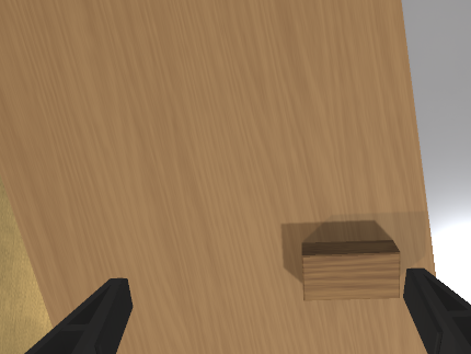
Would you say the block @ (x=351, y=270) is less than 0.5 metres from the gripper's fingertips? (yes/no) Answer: yes
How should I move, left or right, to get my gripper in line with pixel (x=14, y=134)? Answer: left
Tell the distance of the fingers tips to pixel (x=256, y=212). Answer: Close to 0.255 metres.
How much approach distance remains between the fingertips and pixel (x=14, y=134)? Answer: 0.263 metres or so.
